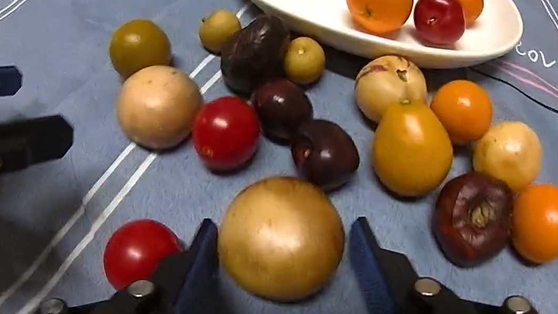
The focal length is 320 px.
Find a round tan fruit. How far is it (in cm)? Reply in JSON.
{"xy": [281, 237], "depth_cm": 9.8}
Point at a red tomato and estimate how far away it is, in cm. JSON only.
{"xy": [138, 250], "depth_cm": 9.9}
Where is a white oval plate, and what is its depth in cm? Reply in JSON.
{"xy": [494, 33], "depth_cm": 21.2}
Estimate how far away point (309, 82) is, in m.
0.18
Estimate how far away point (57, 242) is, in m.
0.12
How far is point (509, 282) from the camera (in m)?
0.11
